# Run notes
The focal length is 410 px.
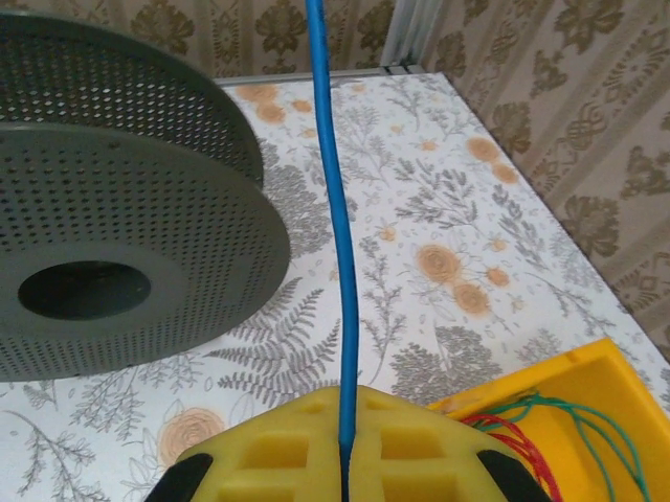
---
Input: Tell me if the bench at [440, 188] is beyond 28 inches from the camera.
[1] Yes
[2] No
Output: [2]
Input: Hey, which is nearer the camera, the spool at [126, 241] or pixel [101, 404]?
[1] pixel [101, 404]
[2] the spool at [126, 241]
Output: [2]
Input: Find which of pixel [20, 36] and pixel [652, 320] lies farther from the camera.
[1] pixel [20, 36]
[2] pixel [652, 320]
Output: [2]
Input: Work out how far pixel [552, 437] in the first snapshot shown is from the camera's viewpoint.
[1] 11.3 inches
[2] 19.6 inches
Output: [1]
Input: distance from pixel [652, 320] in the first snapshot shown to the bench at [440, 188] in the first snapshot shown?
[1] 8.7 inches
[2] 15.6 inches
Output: [1]
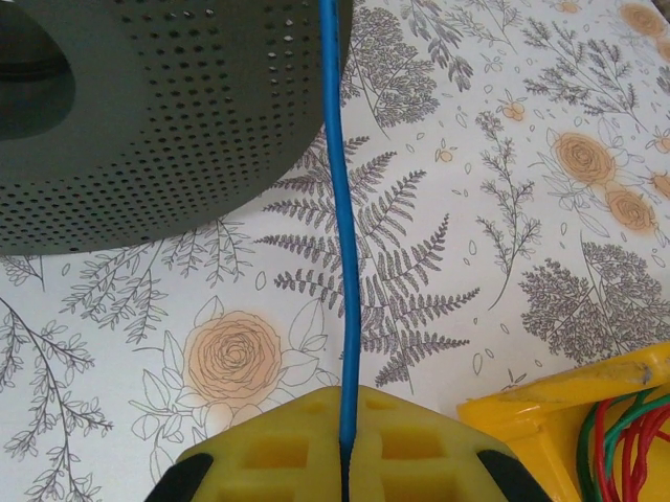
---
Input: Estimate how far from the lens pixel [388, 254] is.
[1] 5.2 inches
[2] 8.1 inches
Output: [2]
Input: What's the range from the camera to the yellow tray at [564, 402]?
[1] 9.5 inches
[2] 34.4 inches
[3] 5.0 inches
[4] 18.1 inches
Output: [3]
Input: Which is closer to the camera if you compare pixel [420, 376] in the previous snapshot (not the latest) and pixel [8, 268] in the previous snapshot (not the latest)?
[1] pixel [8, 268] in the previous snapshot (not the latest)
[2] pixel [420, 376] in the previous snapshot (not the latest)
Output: [1]
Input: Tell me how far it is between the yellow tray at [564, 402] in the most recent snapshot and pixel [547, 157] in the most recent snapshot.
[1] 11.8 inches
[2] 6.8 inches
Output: [2]
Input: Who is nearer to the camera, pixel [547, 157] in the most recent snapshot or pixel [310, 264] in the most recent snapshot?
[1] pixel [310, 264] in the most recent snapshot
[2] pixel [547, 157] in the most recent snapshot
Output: [1]
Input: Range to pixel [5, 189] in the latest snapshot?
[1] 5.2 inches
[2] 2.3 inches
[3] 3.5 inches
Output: [1]
